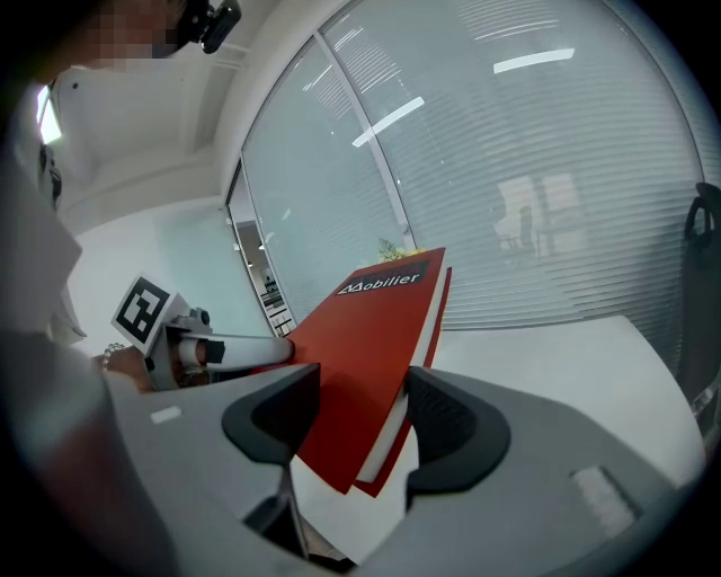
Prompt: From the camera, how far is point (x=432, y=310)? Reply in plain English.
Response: Roughly 12.0 centimeters.

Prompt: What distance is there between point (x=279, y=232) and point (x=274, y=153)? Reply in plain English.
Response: Roughly 49.9 centimeters in a straight line.

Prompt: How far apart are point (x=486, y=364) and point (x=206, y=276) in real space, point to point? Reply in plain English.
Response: Roughly 243.9 centimeters.

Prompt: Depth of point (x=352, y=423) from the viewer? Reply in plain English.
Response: About 7.4 centimeters from the camera.

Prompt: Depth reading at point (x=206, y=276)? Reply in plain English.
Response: I'd estimate 156.1 centimeters.

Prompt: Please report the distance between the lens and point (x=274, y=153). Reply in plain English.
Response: Roughly 81.7 centimeters from the viewpoint.

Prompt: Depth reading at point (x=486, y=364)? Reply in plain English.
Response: It's 33.4 centimeters away.

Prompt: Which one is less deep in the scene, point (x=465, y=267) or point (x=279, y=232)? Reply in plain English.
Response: Should be point (x=465, y=267).

